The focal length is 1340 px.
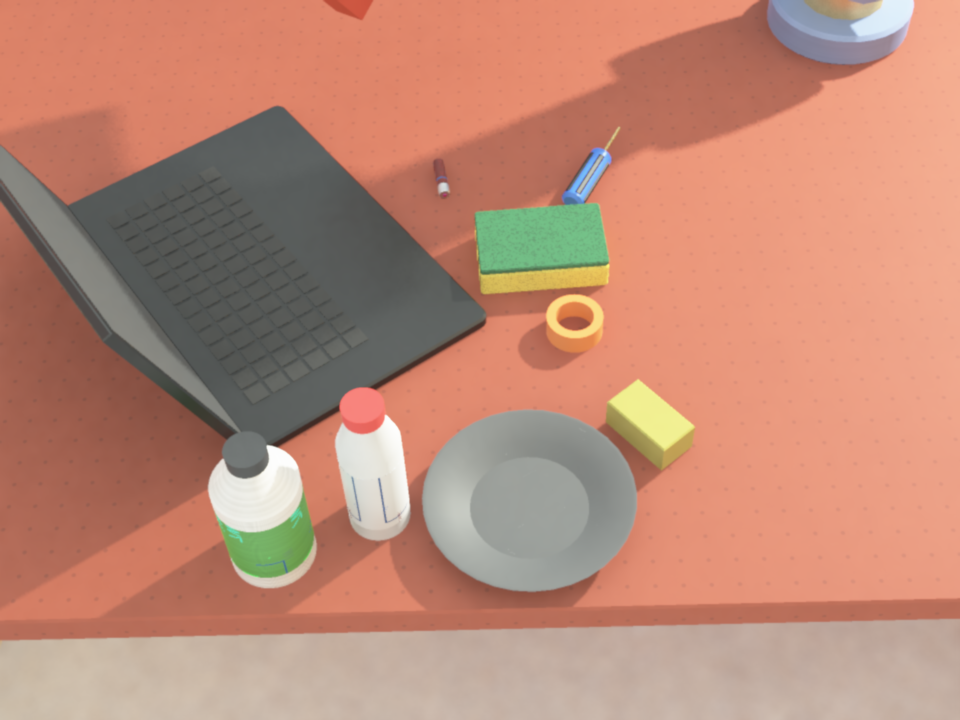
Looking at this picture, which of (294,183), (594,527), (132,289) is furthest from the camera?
(294,183)

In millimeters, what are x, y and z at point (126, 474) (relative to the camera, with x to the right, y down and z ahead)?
(-277, 90, 1050)

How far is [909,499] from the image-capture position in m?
1.015

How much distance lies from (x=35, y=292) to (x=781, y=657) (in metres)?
0.958

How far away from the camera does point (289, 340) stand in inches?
43.83

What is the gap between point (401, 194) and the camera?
123.5 cm

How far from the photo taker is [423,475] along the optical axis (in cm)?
104.1

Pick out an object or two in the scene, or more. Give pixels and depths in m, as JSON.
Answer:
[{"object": "sponge", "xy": [541, 248], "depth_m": 1.145}, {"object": "bottle", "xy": [262, 512], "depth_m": 0.911}]

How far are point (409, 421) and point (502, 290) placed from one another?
0.154m

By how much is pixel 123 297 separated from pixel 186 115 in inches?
12.53

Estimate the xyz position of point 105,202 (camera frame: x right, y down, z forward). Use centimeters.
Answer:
(-34.2, -14.4, 122.3)

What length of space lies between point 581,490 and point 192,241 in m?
0.424

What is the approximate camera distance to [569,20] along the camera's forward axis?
1.387 metres

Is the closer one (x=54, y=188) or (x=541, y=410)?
(x=541, y=410)

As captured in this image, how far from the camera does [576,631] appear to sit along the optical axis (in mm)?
1629

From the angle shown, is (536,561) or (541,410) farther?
(541,410)

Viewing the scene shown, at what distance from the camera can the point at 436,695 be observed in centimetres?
158.3

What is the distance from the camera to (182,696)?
5.223 ft
